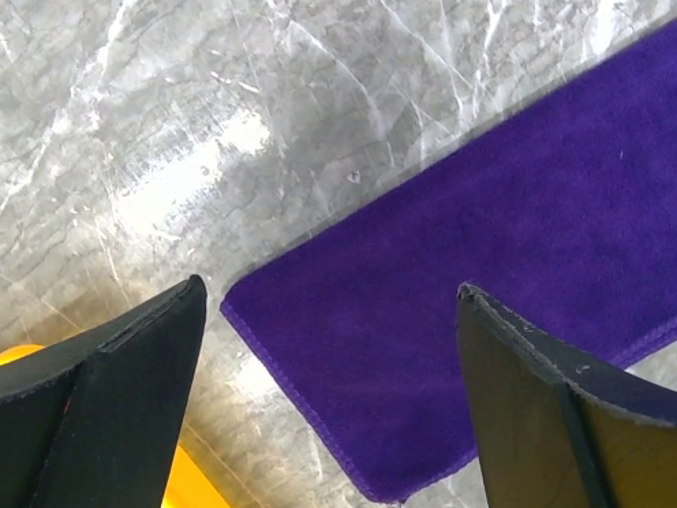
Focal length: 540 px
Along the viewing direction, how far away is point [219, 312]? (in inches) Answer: 10.2 in
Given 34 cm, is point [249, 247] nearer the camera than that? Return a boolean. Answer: True
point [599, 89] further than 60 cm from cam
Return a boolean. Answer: False
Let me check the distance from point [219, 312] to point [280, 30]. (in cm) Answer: 13.2 cm
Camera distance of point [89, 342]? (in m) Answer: 0.100 m
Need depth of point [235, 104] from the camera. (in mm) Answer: 236 mm
